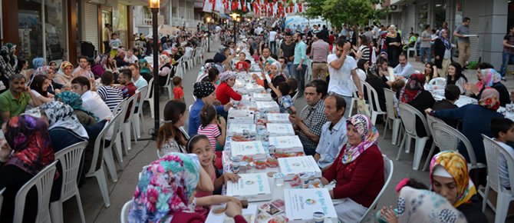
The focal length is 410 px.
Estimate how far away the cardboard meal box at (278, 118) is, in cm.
502.3
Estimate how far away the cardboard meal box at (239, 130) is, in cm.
444.9
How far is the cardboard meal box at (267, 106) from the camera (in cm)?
584.0
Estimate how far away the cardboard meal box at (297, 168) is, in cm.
330.3
